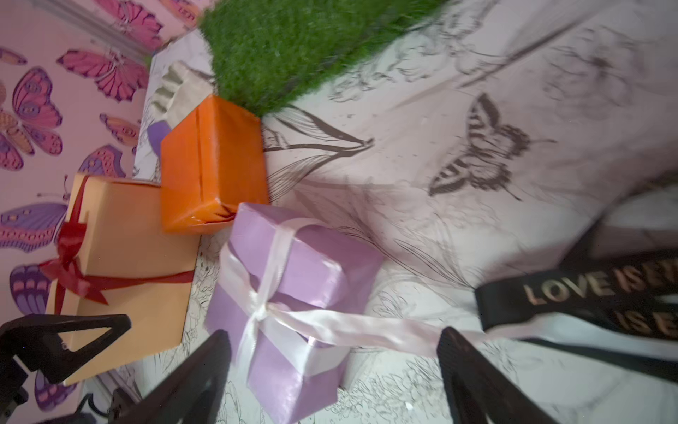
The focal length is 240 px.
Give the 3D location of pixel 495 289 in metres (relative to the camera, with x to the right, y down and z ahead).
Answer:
(0.114, 0.053, 0.166)

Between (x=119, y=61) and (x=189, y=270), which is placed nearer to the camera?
(x=189, y=270)

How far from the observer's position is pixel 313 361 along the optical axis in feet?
0.58

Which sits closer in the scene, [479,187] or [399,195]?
[479,187]

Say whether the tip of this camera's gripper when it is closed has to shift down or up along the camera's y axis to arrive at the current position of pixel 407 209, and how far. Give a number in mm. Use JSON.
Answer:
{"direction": "up", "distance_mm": 49}

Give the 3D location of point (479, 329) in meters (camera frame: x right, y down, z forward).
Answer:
(0.116, 0.089, 0.187)

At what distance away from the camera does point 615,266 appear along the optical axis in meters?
0.13

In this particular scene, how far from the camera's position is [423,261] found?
0.703ft

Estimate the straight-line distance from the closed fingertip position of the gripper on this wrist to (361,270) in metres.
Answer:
0.10

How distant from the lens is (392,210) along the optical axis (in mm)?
235

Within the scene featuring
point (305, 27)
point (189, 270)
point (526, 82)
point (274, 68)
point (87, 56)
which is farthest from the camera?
point (87, 56)

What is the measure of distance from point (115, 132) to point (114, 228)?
0.50 m

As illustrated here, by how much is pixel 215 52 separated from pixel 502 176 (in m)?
0.43

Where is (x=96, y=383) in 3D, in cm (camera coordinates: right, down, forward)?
(-55.6, 38.6, 55.9)

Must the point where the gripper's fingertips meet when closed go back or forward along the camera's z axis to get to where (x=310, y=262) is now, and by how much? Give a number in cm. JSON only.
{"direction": "forward", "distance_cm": 8.7}

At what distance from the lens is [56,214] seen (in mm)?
559

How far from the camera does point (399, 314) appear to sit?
0.22m

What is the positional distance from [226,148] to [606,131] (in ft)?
1.11

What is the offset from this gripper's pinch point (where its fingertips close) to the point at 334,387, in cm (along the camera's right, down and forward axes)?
(0.1, 10.0, 11.9)

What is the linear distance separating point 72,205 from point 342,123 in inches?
16.72

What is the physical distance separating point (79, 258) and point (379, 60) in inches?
17.12

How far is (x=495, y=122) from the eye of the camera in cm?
19.8

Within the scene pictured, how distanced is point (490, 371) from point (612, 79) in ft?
0.71

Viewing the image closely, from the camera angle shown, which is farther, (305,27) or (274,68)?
(274,68)

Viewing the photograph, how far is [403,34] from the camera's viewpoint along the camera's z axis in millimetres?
251

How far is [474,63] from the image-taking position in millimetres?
212

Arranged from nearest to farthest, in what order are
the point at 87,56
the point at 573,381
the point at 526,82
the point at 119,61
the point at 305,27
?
the point at 573,381, the point at 526,82, the point at 305,27, the point at 87,56, the point at 119,61
